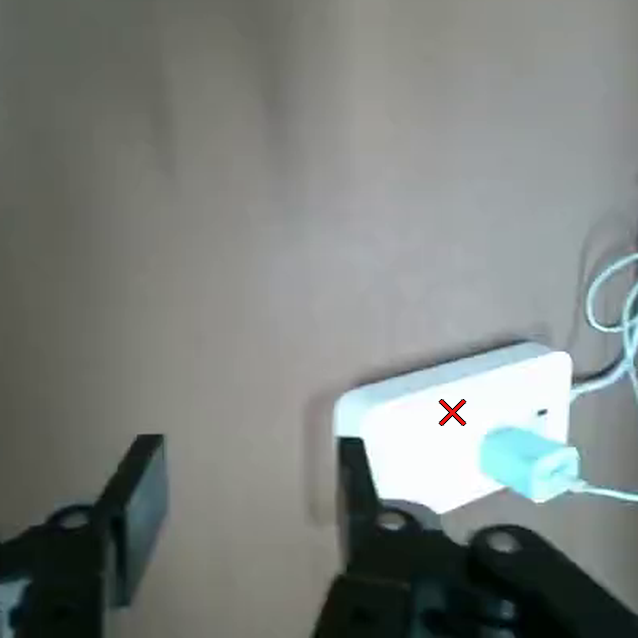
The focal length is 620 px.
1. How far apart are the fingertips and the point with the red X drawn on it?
24.9 centimetres.
